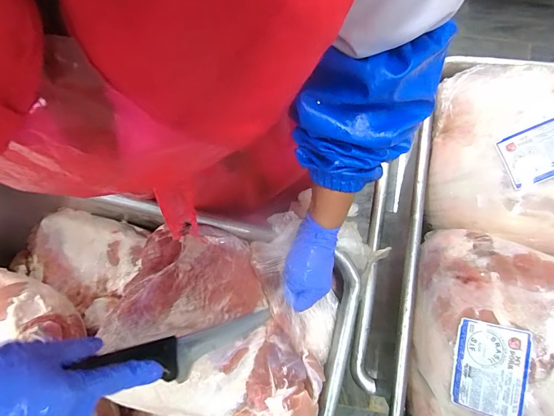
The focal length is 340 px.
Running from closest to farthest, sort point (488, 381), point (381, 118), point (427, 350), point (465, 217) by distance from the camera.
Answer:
point (381, 118) → point (488, 381) → point (427, 350) → point (465, 217)

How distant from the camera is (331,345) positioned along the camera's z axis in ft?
1.38

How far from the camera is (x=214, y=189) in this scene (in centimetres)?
42.5

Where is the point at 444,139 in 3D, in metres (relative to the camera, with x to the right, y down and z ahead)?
(0.269, -0.109, 0.531)

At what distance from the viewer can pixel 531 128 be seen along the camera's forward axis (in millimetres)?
460

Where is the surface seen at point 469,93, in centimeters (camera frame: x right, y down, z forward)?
(30.1, -17.8, 52.1)

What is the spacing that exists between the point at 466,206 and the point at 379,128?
0.931 ft

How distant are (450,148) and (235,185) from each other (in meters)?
0.34

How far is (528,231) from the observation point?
46.5cm

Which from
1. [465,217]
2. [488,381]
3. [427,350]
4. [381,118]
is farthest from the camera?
[465,217]

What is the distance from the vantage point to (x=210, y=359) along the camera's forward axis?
364mm

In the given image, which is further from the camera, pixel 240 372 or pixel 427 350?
pixel 427 350

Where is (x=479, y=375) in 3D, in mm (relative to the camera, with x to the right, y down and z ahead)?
(242, 200, 368)

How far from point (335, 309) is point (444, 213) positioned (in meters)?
0.24

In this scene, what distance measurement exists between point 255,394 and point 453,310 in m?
0.26

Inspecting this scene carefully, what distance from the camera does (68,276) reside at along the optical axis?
678mm

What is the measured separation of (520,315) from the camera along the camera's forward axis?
0.36 meters

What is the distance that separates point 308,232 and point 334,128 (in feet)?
0.40

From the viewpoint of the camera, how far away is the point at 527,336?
0.35 meters

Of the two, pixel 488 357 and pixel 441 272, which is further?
pixel 441 272

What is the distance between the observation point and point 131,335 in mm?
376

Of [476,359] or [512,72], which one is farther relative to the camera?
[512,72]

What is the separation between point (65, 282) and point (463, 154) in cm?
72.9
